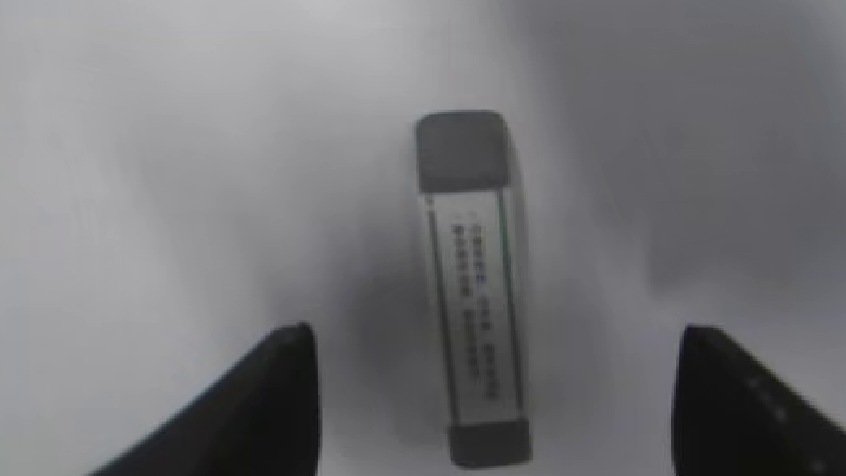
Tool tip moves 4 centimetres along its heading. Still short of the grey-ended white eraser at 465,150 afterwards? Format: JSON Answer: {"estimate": false}
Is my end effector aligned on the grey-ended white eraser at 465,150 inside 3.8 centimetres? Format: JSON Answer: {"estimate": true}
